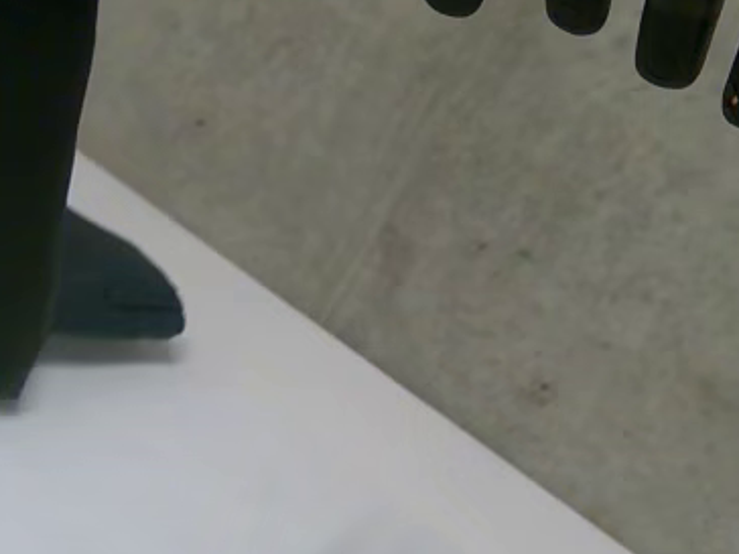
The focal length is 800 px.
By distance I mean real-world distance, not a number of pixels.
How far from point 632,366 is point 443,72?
302 millimetres

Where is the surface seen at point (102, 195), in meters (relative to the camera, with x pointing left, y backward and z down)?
(0.262, -0.810, -0.079)

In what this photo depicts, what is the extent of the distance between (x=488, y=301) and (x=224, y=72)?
34.0cm

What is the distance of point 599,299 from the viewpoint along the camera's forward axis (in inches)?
26.30

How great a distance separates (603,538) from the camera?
67.5cm

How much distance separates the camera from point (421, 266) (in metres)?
0.73

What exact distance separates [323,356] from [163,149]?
11.15 inches

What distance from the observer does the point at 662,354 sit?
2.136 ft

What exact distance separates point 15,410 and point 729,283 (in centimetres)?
51.9

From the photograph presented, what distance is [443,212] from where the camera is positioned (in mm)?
717

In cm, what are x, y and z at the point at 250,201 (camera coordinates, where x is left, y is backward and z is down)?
(11.5, -79.8, -7.3)

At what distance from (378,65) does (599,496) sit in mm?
431

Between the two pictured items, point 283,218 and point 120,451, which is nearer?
point 120,451

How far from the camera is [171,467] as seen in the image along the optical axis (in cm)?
48.0

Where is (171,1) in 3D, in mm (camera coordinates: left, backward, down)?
(193, -809, -270)

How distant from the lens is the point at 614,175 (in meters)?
0.65

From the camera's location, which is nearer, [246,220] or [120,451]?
[120,451]

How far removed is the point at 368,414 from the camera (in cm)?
66.5

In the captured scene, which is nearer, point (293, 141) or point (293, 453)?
point (293, 453)

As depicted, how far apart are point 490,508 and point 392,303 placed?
21.4cm

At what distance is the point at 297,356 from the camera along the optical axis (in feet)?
2.29
